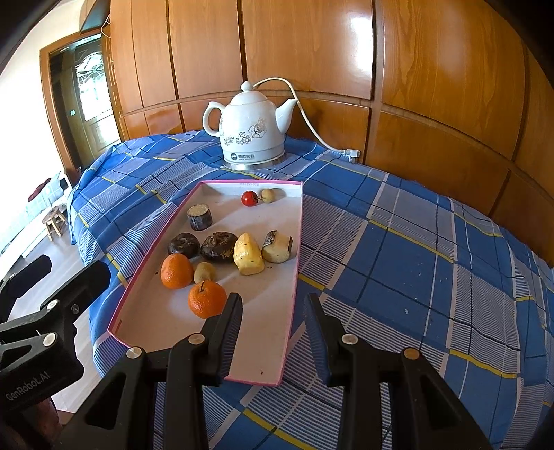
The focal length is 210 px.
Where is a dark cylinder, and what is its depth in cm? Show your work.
Location: (200, 217)
Endpoints: (189, 220), (211, 213)
Size in pixels = sqrt((211 - 189)**2 + (220 - 213)**2) = 23 px
True size ~ 3.4 cm
Depth = focal length * true size / size in pixels = 210 * 3.4 / 23 = 31.0 cm
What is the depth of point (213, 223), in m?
0.318
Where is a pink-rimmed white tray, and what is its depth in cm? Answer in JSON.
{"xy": [260, 332], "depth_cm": 19.5}
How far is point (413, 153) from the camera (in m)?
0.389
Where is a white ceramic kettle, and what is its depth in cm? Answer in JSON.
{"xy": [251, 132], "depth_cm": 38.9}
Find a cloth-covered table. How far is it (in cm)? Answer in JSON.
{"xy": [398, 277], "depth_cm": 24.0}
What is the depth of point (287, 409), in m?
0.142
